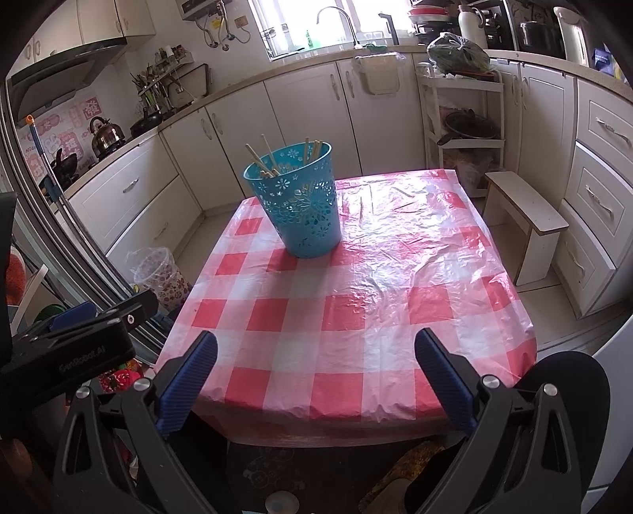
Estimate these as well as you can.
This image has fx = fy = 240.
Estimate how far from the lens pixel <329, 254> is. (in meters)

0.400 m

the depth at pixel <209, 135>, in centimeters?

117.0 cm

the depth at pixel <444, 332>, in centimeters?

24.6 cm

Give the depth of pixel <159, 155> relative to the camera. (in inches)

45.6 in

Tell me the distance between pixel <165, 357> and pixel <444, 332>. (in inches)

15.6 in

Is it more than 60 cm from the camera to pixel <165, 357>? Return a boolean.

false

